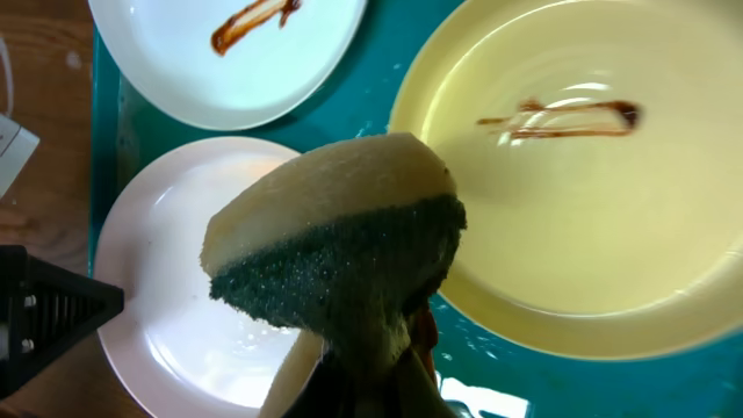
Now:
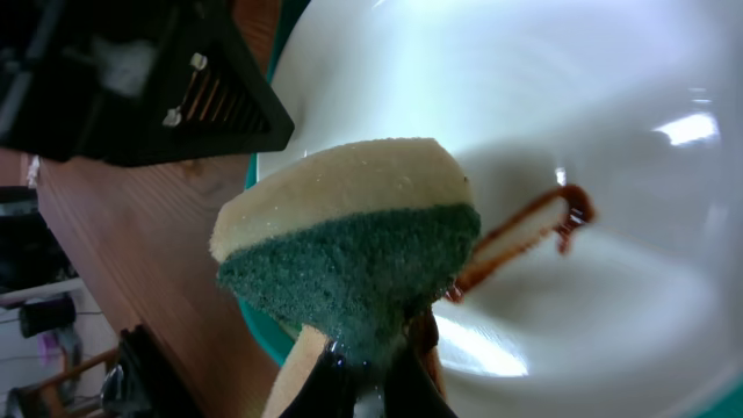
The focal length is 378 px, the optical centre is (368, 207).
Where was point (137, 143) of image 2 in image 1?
moved
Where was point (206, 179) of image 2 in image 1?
[43, 232]
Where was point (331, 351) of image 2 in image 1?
on the gripper
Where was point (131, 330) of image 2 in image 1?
out of view
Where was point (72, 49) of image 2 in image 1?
out of view
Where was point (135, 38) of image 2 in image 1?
out of view
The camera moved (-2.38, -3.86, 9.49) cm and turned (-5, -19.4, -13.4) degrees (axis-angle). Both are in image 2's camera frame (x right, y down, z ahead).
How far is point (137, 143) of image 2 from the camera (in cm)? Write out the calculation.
Match in image 1: it moved, so can't triangulate
Depth ≈ 11.7 cm
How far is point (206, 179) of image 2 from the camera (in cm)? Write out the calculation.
Match in image 1: (43, 232)
Lens distortion: small
With the camera's turn undone = (43, 232) rotated by (5, 19.4, 13.4) degrees = (225, 148)
Disparity in y = 148 - 179 = -31 px
Pixels from centre = 148 - 207 = -59 px
Depth = (focal length · move down - pixels from centre · move ahead) / disparity = (378 · (-3.86) - (-59) · 9.49) / (-31) = (-1459.08 - (-559.91)) / (-31) = -899.17 / (-31) = 29.0 cm
